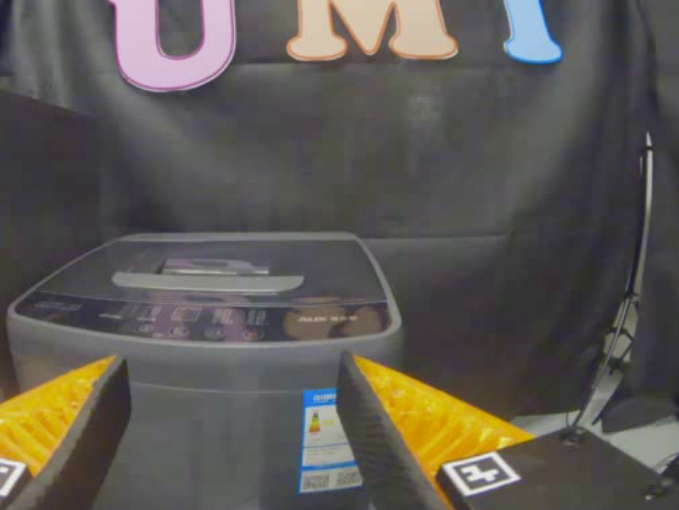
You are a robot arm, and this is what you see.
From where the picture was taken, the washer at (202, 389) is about 33.8 cm away.
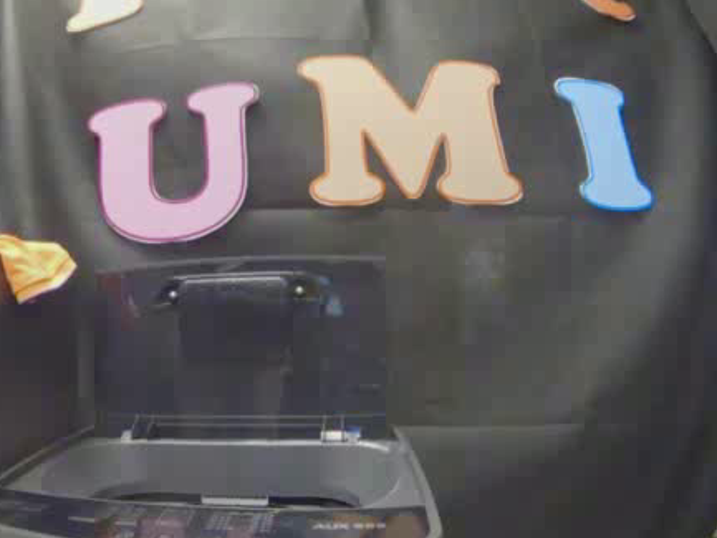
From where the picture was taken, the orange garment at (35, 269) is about 48.9 cm away.
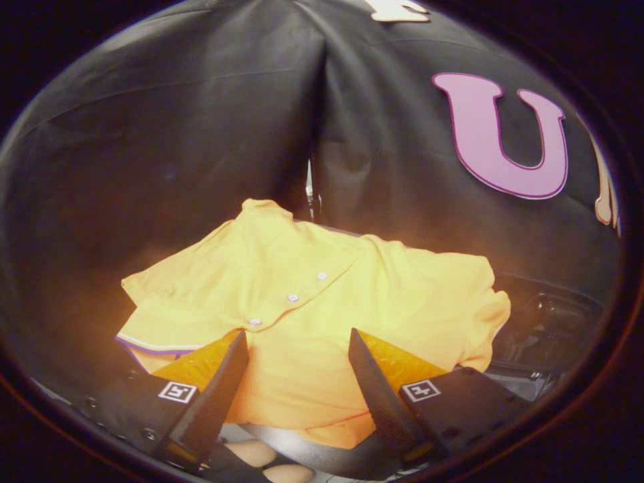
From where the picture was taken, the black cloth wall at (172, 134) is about 26.2 cm away.
